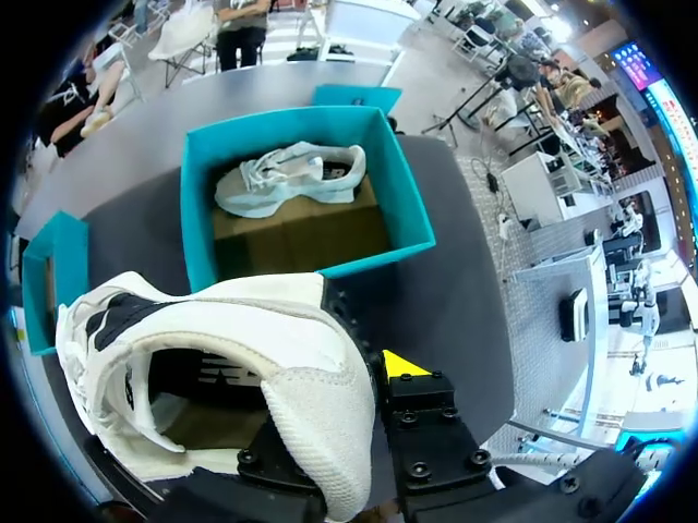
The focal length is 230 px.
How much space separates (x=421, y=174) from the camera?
55.6 cm

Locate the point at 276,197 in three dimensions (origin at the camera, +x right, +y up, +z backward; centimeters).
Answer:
(-15.1, 12.1, -36.0)

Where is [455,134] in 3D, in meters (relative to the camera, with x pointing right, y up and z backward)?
(0.846, 1.246, -1.757)

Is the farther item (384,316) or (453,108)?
(453,108)

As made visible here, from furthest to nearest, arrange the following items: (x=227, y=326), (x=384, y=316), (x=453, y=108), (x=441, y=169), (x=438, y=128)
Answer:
(x=453, y=108), (x=438, y=128), (x=441, y=169), (x=384, y=316), (x=227, y=326)

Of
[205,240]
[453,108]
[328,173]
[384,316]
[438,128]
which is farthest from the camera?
[453,108]

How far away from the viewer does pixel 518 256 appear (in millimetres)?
1789

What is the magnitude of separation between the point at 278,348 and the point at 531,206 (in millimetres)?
2383

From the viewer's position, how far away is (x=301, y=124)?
0.362 m

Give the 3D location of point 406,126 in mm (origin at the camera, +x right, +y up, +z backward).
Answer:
(334, 1132, -1568)

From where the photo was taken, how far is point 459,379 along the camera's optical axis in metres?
0.503

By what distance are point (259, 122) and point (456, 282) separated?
1.816ft

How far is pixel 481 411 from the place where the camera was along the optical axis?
0.515 metres

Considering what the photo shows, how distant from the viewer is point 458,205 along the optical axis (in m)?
0.582

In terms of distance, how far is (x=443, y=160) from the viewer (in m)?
0.594

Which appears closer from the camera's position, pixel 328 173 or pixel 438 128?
pixel 328 173

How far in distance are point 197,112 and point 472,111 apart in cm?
240.9

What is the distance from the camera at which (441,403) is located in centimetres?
7.5

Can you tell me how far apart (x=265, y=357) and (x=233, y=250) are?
391mm

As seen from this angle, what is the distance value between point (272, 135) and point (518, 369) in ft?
7.804

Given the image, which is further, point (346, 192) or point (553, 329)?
point (553, 329)

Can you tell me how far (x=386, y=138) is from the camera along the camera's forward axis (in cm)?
38.8

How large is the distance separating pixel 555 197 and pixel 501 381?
1815 millimetres
